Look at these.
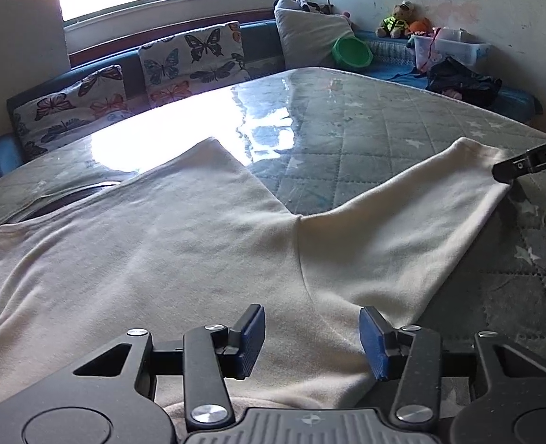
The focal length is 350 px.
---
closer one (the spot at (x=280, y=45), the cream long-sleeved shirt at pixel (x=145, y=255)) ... The cream long-sleeved shirt at pixel (x=145, y=255).
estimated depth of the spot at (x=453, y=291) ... 0.197 m.
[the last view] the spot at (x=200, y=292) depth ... 0.217 m.
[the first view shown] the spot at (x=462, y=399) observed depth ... 0.140 m.
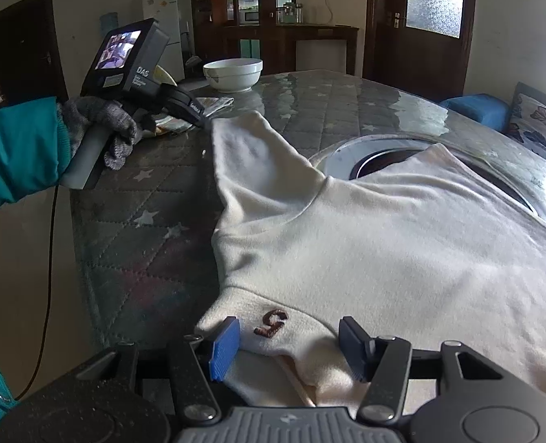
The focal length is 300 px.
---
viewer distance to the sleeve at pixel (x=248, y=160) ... 0.309 m.
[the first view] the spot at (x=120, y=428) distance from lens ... 0.053 m.
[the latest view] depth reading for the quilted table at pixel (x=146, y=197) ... 0.297 m.
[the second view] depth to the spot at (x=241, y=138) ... 0.339 m.
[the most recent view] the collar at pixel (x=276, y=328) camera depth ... 0.157 m.
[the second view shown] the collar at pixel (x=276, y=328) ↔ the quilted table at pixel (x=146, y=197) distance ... 0.211 m.
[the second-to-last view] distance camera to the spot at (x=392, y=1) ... 2.029 m.
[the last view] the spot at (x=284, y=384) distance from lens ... 0.139 m.
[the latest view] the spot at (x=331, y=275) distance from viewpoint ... 0.192 m.
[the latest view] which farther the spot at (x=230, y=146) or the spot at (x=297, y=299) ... The spot at (x=230, y=146).
